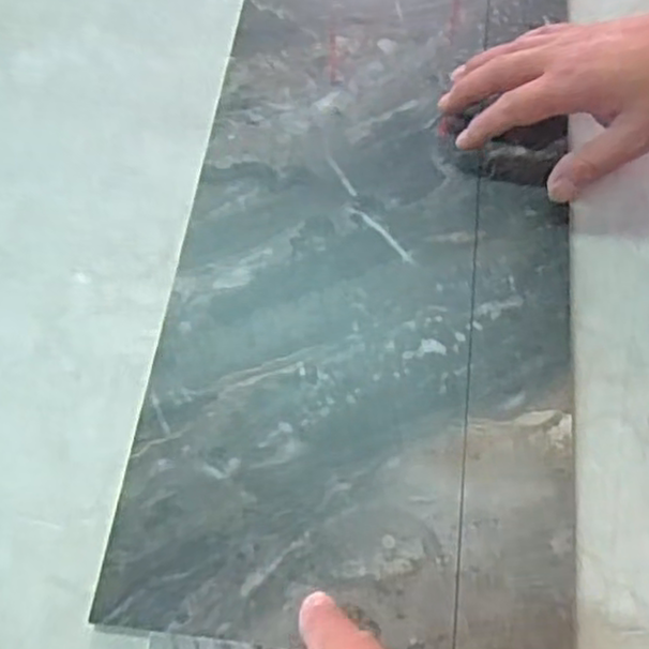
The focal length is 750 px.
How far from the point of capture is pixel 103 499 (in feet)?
1.497

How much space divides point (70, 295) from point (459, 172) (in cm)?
27.6

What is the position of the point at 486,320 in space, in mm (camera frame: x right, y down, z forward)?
(102, -3, 462)

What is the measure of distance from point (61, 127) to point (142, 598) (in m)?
0.340

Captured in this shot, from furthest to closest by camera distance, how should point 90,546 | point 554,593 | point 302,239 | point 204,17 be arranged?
1. point 204,17
2. point 302,239
3. point 90,546
4. point 554,593

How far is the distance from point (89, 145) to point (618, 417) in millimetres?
414

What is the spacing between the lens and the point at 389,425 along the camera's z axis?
44.6 centimetres

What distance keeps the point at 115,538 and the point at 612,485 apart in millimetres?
281

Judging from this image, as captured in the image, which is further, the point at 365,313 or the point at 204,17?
the point at 204,17

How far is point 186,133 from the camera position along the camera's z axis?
0.554 metres

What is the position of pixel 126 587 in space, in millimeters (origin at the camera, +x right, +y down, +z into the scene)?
(-105, 139, 433)

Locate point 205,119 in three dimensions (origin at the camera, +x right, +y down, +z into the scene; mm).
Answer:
(-89, -155, 557)

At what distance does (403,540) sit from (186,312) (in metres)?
0.193

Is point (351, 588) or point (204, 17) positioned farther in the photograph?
point (204, 17)

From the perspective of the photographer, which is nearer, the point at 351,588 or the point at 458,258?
the point at 351,588

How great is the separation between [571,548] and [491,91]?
282mm

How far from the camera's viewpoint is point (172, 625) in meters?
0.424

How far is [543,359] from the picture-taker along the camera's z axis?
1.469 ft

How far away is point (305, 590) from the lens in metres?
0.419

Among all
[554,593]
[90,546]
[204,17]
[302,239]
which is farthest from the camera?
[204,17]

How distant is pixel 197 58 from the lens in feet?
1.918

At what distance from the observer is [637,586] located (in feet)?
1.339

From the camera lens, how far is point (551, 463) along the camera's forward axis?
0.428m
